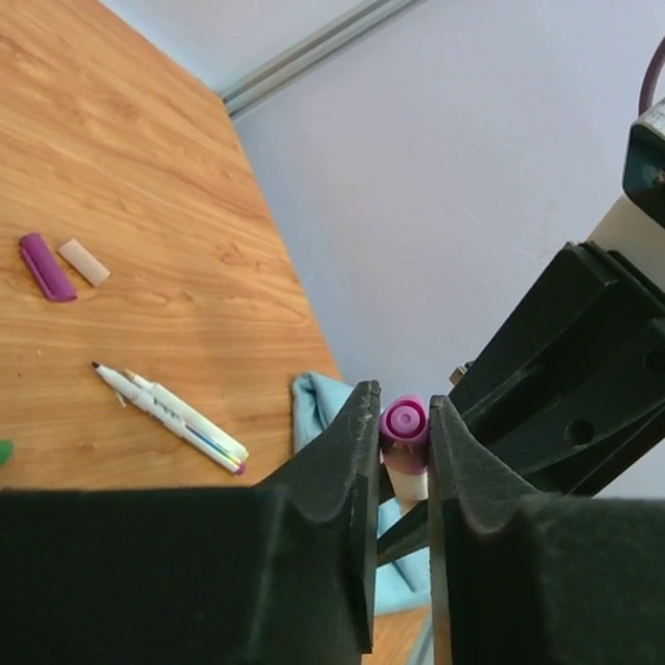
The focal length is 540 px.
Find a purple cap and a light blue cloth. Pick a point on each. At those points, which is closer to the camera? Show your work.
Purple cap: pixel (54, 283), depth ≈ 30.5 cm
Light blue cloth: pixel (319, 395), depth ≈ 54.2 cm
Comparison: 30.5 < 54.2
Answer: purple cap
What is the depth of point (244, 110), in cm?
79.2
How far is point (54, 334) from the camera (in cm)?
29.9
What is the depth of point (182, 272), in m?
0.453
